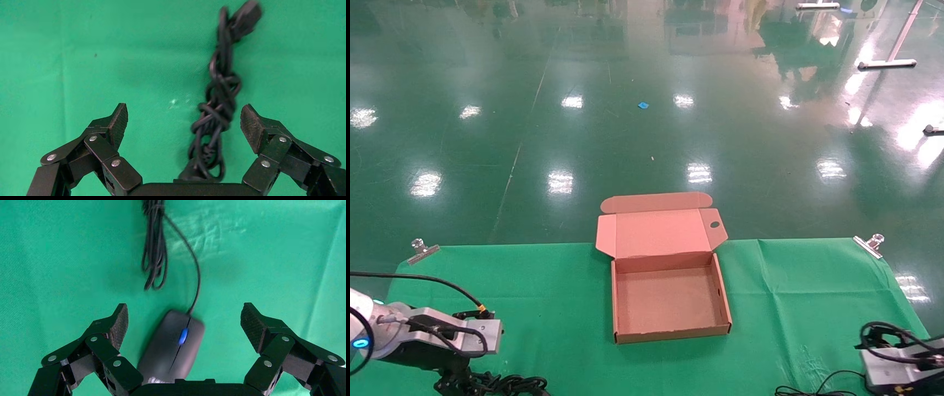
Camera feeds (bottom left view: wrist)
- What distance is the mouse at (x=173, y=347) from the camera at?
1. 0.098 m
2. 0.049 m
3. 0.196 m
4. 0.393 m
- 3.
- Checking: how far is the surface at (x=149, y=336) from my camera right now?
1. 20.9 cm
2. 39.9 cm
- 1.
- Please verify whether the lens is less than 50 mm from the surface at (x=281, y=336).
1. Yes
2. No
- 2.
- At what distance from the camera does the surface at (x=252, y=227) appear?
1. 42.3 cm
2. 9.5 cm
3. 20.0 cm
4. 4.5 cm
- 3.
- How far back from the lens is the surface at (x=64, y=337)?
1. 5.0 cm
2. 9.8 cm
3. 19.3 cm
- 3.
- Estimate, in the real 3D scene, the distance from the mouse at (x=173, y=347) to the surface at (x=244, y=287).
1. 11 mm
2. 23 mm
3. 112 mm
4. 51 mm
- 3.
